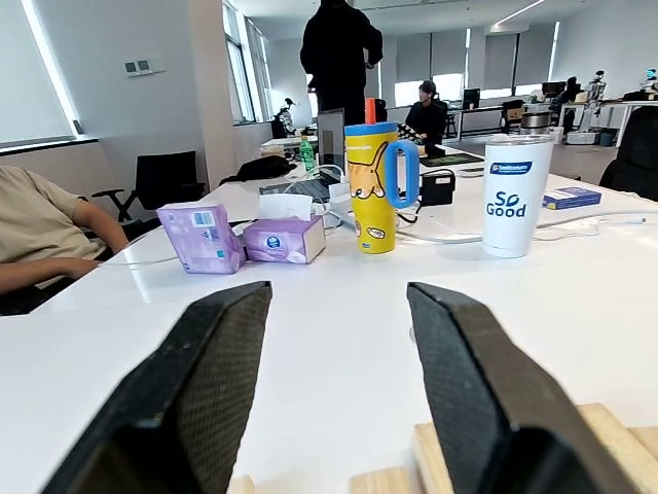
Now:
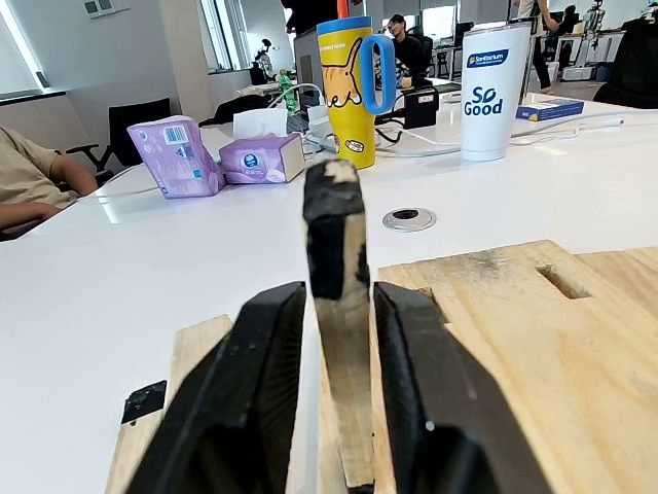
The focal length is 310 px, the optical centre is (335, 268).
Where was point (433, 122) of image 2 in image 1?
[449, 201]
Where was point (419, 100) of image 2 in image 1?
[437, 181]
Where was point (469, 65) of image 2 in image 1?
[492, 171]
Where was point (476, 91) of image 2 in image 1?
[499, 195]
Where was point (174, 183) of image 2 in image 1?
[196, 261]
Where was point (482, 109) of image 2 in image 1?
[505, 212]
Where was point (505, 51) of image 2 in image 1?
[529, 163]
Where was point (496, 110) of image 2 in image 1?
[519, 214]
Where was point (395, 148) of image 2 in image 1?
[413, 231]
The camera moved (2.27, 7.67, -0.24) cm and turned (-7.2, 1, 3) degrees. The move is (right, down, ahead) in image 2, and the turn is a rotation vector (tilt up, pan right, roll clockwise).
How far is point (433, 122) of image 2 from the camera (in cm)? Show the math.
Same point in image 1: (449, 201)
Lens distortion: small
Without the rotation = (449, 201) rotated by (7.2, -1, -3) degrees = (442, 153)
Shift in y = 153 - 122 = 31 px
Pixels from centre = 153 - 268 = -115 px
Depth = (focal length · move down - pixels from centre · move ahead) / shift = (310 · 7.67 - (-115) · (-0.24)) / 31 = (2377.7 - 27.6) / 31 = 2350.1 / 31 = 75.8 cm
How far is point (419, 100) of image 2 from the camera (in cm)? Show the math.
Same point in image 1: (437, 181)
Lens distortion: small
Without the rotation = (437, 181) rotated by (7.2, -1, -3) degrees = (430, 132)
Shift in y = 132 - 100 = 32 px
Pixels from centre = 132 - 268 = -136 px
Depth = (focal length · move down - pixels from centre · move ahead) / shift = (310 · 7.67 - (-136) · (-0.24)) / 32 = (2377.7 - 32.64) / 32 = 2345.06 / 32 = 73.3 cm
